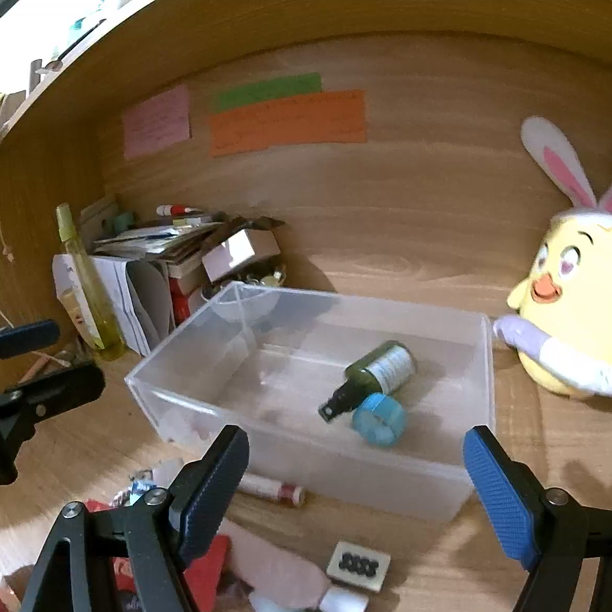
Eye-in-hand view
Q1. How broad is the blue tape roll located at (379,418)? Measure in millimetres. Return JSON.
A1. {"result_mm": 39}

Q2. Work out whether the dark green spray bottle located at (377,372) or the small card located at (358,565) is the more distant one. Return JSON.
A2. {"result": "dark green spray bottle"}

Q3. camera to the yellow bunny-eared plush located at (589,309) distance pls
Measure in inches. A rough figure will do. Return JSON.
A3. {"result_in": 8}

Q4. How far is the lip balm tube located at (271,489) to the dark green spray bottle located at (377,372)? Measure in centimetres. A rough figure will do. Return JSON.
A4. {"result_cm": 12}

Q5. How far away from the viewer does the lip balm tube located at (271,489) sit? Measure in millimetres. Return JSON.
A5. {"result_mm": 206}

